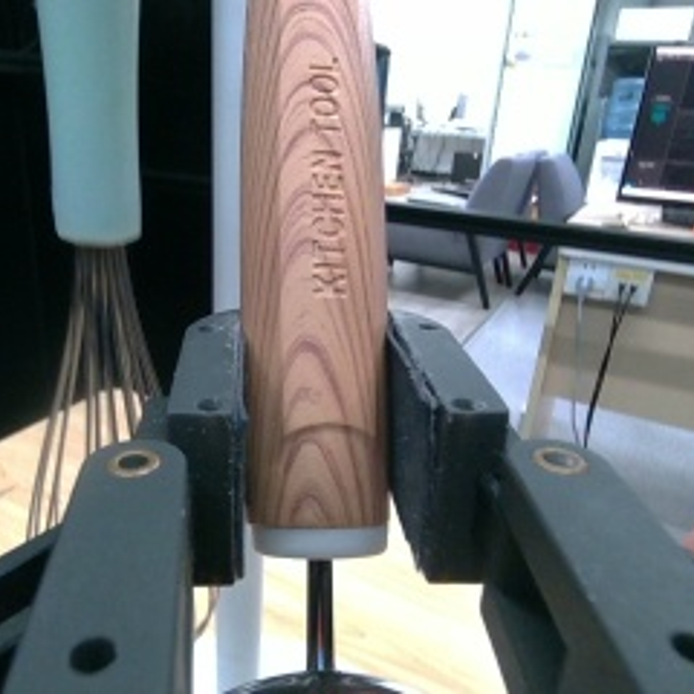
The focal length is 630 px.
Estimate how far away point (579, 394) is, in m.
1.51
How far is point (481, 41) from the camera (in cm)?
422.3
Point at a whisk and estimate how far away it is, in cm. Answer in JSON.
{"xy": [93, 189], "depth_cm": 15.4}
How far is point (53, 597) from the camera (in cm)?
5.3
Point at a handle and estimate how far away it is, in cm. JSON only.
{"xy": [313, 261], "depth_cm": 9.6}
